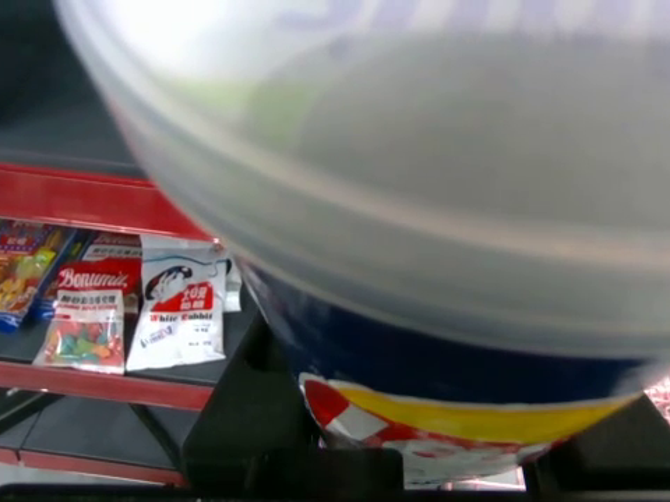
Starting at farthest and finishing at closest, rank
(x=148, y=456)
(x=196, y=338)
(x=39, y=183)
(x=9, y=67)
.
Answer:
(x=148, y=456) → (x=196, y=338) → (x=9, y=67) → (x=39, y=183)

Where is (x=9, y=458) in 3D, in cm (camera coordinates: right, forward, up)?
(-67.1, 100.2, -42.9)

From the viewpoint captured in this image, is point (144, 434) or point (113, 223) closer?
point (113, 223)

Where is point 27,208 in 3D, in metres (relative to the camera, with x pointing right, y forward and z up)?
(-0.213, 0.334, 0.030)

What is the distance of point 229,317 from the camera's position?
701 mm

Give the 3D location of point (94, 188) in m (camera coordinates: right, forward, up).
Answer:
(-0.160, 0.318, 0.042)

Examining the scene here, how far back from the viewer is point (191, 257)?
2.348ft

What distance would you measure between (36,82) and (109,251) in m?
0.407

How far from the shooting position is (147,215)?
32.0 cm

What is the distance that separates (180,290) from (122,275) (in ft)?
0.306

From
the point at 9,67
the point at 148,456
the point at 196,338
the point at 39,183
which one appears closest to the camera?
the point at 39,183

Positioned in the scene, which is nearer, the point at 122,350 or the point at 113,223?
the point at 113,223

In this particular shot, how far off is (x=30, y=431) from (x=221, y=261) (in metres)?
0.659

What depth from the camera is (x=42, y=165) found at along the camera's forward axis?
321mm

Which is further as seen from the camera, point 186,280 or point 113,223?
point 186,280

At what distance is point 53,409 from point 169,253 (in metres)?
0.582

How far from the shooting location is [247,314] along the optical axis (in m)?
0.707

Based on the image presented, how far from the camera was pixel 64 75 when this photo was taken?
0.386 m

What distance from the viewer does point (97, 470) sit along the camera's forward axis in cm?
99.1

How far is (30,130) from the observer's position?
1.115ft

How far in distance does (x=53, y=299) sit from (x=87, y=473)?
0.501m

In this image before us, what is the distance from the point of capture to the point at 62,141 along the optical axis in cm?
33.1

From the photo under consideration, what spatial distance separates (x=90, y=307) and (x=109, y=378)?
106mm
